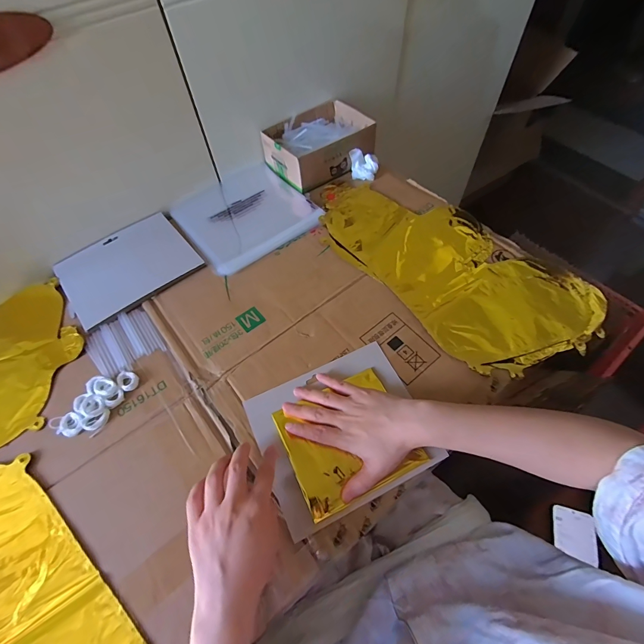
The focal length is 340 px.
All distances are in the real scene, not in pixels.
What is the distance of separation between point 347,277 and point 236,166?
36.1 cm

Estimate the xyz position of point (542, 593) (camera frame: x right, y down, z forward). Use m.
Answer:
(0.234, 0.287, 0.359)

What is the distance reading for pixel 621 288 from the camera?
5.864ft

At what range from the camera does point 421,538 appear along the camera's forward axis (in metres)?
0.48

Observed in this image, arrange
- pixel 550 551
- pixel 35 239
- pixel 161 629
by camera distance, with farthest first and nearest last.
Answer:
pixel 35 239 > pixel 550 551 > pixel 161 629

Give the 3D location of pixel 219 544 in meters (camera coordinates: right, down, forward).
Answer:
(-0.090, 0.195, 0.296)

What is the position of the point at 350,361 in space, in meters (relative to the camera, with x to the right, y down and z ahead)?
(0.038, 0.053, 0.451)

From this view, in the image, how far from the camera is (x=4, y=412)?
42.6 centimetres

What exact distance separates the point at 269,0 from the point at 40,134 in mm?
429

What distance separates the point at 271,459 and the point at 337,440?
0.07 m

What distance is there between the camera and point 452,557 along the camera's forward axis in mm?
446

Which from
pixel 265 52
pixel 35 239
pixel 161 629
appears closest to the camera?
pixel 161 629

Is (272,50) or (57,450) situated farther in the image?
(272,50)

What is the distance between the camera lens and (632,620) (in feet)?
0.89

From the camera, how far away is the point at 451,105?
1134mm

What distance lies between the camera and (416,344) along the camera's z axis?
463 millimetres

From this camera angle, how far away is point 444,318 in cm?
48.3

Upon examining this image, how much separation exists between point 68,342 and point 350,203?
0.49 m

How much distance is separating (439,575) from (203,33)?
88.3cm

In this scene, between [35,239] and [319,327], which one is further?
[35,239]

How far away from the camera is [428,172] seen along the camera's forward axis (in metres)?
1.30

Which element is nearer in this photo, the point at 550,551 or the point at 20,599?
the point at 20,599

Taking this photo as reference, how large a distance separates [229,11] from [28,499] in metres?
0.75
